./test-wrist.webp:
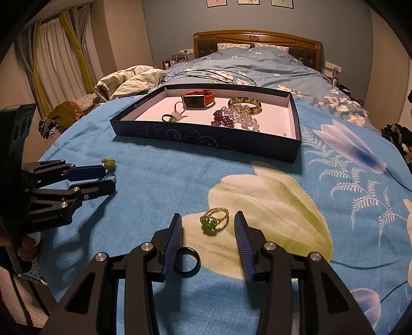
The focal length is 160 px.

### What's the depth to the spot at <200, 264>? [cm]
10.5

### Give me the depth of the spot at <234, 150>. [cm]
18.5

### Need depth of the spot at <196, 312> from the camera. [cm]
8.0

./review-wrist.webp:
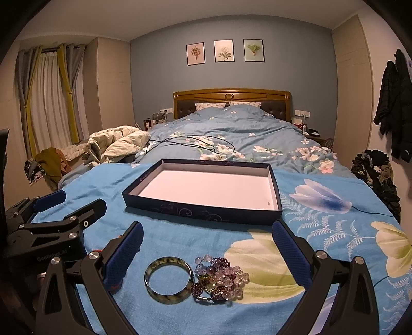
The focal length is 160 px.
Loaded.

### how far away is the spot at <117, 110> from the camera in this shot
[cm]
226.2

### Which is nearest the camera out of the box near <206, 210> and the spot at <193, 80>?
box near <206, 210>

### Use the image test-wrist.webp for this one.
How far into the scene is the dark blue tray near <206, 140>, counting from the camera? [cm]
18.9

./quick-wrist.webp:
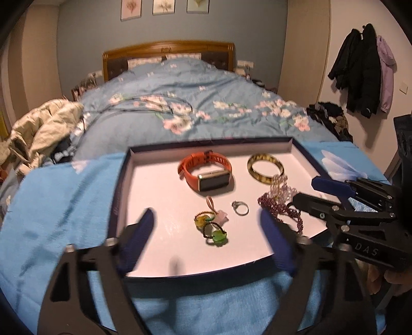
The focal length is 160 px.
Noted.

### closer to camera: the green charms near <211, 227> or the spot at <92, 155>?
green charms near <211, 227>

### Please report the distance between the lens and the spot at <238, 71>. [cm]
200.0

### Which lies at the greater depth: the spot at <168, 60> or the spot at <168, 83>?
spot at <168, 60>

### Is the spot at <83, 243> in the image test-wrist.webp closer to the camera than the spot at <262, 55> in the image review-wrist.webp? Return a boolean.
true

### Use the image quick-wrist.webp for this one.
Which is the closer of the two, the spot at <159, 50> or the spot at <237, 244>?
spot at <237, 244>

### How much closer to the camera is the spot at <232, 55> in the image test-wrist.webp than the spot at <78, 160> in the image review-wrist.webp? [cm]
29.6

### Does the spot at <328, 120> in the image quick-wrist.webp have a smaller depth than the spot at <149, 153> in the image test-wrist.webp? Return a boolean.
false

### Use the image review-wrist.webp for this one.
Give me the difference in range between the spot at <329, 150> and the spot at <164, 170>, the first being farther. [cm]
26.3

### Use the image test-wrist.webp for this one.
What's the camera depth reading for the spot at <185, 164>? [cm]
17.9

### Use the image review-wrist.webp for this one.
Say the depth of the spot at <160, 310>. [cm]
12.3

